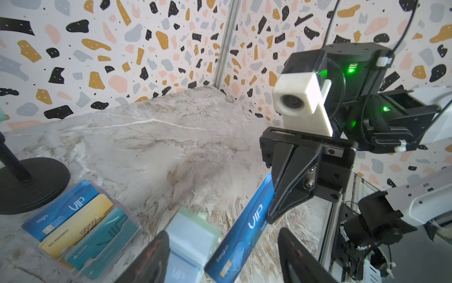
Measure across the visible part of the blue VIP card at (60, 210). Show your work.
Actual span: about 3.2 cm
Endpoints: (53, 201), (67, 218)
Apparent span = sqrt((67 - 53)^2 + (218 - 201)^2) = 22 px
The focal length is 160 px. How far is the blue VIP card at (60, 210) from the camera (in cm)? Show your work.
Depth = focal length * actual span / apparent span = 160 * 3.2 / 22 = 23.3 cm
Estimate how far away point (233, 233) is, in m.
0.13
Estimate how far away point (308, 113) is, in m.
0.14
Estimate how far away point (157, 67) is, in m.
0.60
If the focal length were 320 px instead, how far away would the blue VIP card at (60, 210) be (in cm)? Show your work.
Depth = focal length * actual span / apparent span = 320 * 3.2 / 22 = 46.5 cm
